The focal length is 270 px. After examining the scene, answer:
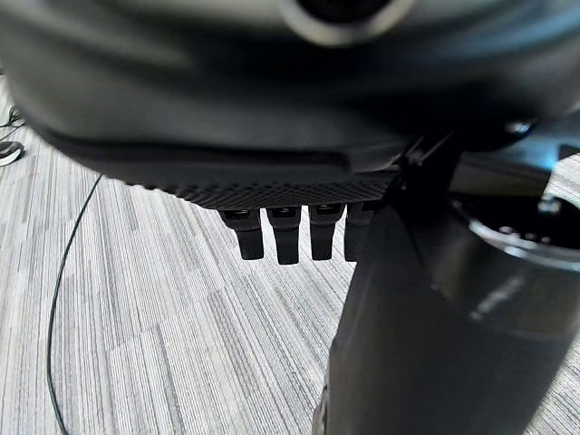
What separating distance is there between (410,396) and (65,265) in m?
0.938

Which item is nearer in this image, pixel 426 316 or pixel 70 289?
pixel 426 316

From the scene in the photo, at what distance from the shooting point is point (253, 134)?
0.058 meters

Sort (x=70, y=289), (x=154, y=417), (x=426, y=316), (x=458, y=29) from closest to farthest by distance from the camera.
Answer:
1. (x=458, y=29)
2. (x=426, y=316)
3. (x=154, y=417)
4. (x=70, y=289)

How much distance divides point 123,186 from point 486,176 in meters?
0.986

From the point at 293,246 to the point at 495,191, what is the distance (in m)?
0.105

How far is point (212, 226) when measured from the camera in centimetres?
70.9

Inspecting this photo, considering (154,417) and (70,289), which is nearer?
(154,417)

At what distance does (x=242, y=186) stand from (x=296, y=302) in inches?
19.63

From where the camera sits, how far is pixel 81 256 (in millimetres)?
739

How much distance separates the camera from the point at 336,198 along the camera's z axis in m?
0.082

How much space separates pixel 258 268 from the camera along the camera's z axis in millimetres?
607

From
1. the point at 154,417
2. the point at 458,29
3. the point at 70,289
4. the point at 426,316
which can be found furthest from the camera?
the point at 70,289

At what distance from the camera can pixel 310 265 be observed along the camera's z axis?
586 millimetres

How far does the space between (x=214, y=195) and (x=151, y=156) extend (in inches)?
0.88

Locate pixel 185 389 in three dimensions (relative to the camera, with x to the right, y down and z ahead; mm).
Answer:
(-211, 288, 493)

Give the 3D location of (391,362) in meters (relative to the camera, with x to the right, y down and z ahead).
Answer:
(0.024, 0.036, 0.074)

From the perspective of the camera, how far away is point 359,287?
0.085 meters

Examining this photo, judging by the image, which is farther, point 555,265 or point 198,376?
point 198,376

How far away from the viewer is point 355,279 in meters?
0.088

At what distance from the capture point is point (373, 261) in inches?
3.03

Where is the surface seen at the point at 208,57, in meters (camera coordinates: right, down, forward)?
(-0.016, -0.028, 0.046)

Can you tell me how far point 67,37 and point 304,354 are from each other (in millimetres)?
518
